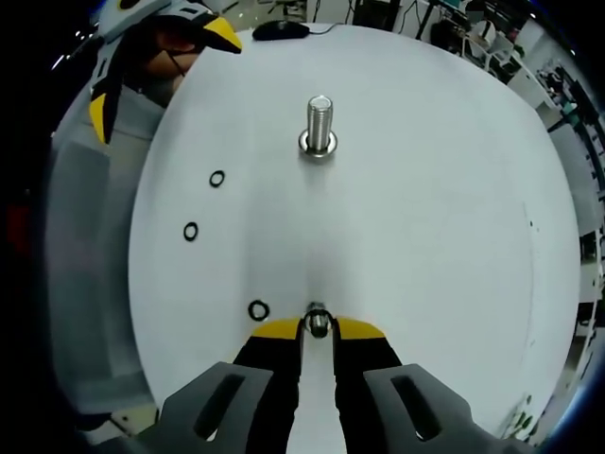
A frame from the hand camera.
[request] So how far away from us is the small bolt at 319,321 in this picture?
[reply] 12 cm.
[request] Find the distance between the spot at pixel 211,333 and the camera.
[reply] 15 cm.
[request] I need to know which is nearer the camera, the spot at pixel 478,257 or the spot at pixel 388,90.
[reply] The spot at pixel 478,257.
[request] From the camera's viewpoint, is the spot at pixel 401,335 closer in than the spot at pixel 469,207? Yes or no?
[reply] Yes.
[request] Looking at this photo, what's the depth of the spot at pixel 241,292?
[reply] 16 cm.
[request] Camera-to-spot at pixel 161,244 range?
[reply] 17 cm.
